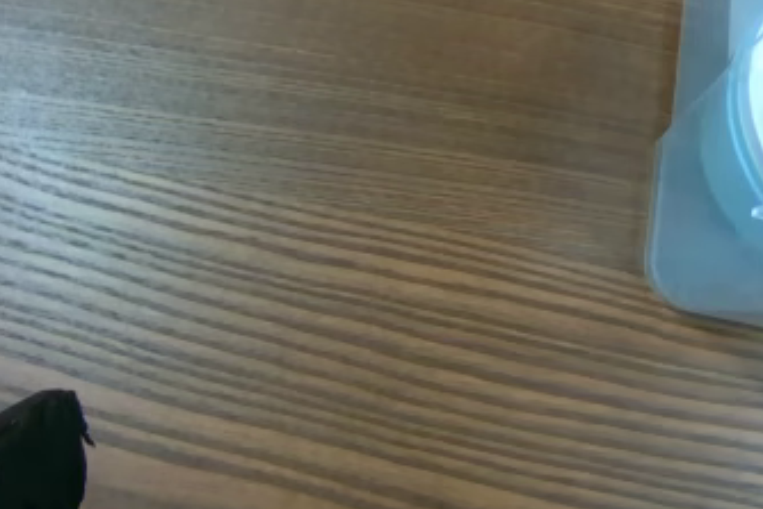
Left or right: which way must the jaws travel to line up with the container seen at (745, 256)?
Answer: right
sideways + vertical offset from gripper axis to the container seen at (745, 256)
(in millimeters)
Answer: right: 106, down: 71
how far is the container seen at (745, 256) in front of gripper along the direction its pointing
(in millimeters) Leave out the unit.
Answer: 149
